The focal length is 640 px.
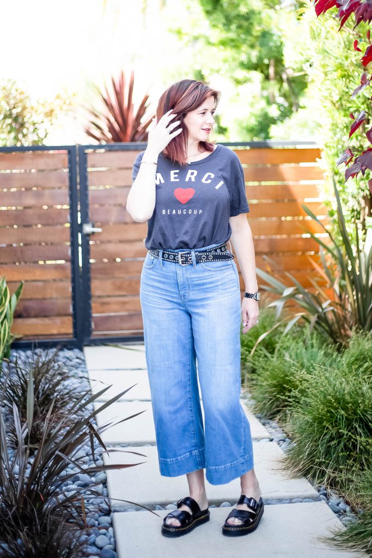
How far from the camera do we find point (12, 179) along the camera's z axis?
583 centimetres

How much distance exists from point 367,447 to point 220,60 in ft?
31.7

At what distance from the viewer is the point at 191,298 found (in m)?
2.41

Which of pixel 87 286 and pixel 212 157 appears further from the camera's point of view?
pixel 87 286

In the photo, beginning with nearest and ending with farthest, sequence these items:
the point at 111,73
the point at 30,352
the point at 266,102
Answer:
the point at 30,352, the point at 111,73, the point at 266,102

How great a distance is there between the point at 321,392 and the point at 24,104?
5459mm

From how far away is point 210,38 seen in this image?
11.1 m

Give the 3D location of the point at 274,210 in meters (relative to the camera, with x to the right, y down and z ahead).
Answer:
(0.86, -0.66, 6.18)

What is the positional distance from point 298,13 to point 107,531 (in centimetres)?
491

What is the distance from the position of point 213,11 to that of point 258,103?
5.52 feet

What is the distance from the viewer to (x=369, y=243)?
169 inches

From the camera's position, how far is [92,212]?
5.95 metres

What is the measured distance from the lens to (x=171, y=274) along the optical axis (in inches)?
95.3

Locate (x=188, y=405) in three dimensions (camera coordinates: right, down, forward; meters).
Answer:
(0.01, 0.50, 2.51)

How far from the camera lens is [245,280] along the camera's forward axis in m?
2.60

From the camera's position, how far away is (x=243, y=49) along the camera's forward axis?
11.0m

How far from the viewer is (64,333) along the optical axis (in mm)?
5965

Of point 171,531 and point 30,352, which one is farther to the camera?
point 30,352

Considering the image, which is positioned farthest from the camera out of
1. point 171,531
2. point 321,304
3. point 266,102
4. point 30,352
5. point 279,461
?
point 266,102

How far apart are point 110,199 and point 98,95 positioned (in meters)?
2.89

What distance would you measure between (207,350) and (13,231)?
388cm

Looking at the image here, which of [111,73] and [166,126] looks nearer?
[166,126]

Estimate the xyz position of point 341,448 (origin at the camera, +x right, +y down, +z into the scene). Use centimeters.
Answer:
(72, 78, 295)
